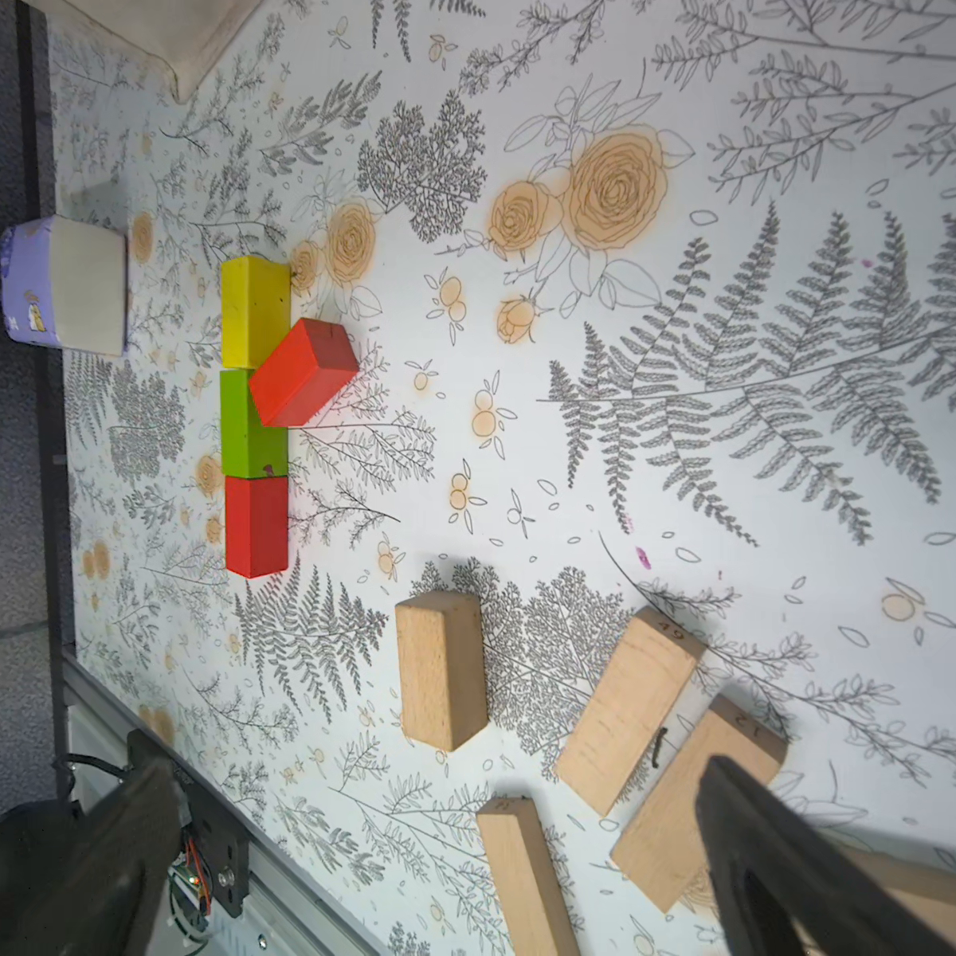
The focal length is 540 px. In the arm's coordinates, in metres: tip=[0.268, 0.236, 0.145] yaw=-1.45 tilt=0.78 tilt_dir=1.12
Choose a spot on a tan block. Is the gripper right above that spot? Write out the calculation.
Tan block: at (653, 662)
Spot straight below the gripper: (660, 611)
Offset right in the image ≈ 0.000 m
Offset up in the image ≈ -0.016 m
Image right, in the arm's axes = (cos(yaw), sin(yaw)) = (cos(-1.45), sin(-1.45)) = (0.121, -0.993)
Image up, in the arm's axes = (-sin(yaw), cos(yaw)) = (0.993, 0.121)
Move = offset right * image right + offset up * image up = 0.000 * (0.121, -0.993) + (-0.016) * (0.993, 0.121) = (-0.016, -0.002) m
Goal = tip + move = (0.268, 0.236) + (-0.016, -0.002) = (0.252, 0.234) m
Distance to move = sqrt((-0.016)^2 + (-0.002)^2) = 0.016 m
Lined up (within 0.02 m)? 0.016 < 0.02, so yes
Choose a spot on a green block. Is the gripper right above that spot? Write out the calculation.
Green block: at (255, 449)
Spot straight below the gripper: (660, 611)
Offset right in the image ≈ -0.230 m
Offset up in the image ≈ 0.051 m
Image right, in the arm's axes = (cos(yaw), sin(yaw)) = (cos(-1.45), sin(-1.45)) = (0.121, -0.993)
Image up, in the arm's axes = (-sin(yaw), cos(yaw)) = (0.993, 0.121)
Move = offset right * image right + offset up * image up = -0.230 * (0.121, -0.993) + 0.051 * (0.993, 0.121) = (0.023, 0.235) m
Goal = tip + move = (0.268, 0.236) + (0.023, 0.235) = (0.291, 0.471) m
Distance to move = sqrt(0.023^2 + 0.235^2) = 0.236 m
Lined up (within 0.02 m)? 0.236 >= 0.02, so no
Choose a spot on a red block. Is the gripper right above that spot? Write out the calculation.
Red block: at (307, 370)
Spot straight below the gripper: (660, 611)
Offset right in the image ≈ -0.172 m
Offset up in the image ≈ 0.090 m
Image right, in the arm's axes = (cos(yaw), sin(yaw)) = (cos(-1.45), sin(-1.45)) = (0.121, -0.993)
Image up, in the arm's axes = (-sin(yaw), cos(yaw)) = (0.993, 0.121)
Move = offset right * image right + offset up * image up = -0.172 * (0.121, -0.993) + 0.090 * (0.993, 0.121) = (0.069, 0.182) m
Goal = tip + move = (0.268, 0.236) + (0.069, 0.182) = (0.337, 0.418) m
Distance to move = sqrt(0.069^2 + 0.182^2) = 0.195 m
Lined up (within 0.02 m)? 0.195 >= 0.02, so no
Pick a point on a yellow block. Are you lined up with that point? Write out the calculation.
Yellow block: at (255, 280)
Spot straight below the gripper: (660, 611)
Offset right in the image ≈ -0.224 m
Offset up in the image ≈ 0.142 m
Image right, in the arm's axes = (cos(yaw), sin(yaw)) = (cos(-1.45), sin(-1.45)) = (0.121, -0.993)
Image up, in the arm's axes = (-sin(yaw), cos(yaw)) = (0.993, 0.121)
Move = offset right * image right + offset up * image up = -0.224 * (0.121, -0.993) + 0.142 * (0.993, 0.121) = (0.114, 0.240) m
Goal = tip + move = (0.268, 0.236) + (0.114, 0.240) = (0.382, 0.476) m
Distance to move = sqrt(0.114^2 + 0.240^2) = 0.266 m
Lined up (within 0.02 m)? 0.266 >= 0.02, so no
